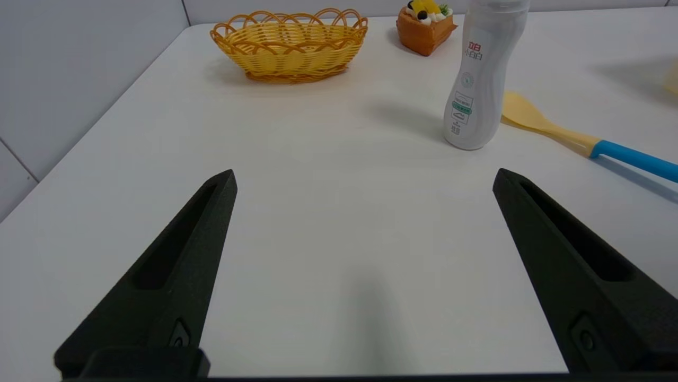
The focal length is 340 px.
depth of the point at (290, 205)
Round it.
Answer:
26 centimetres
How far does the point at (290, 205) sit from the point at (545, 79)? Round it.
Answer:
34 centimetres
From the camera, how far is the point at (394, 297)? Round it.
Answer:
20 centimetres
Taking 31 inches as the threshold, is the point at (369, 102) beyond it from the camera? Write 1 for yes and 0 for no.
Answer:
0
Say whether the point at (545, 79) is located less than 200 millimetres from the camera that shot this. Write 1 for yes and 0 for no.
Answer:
0
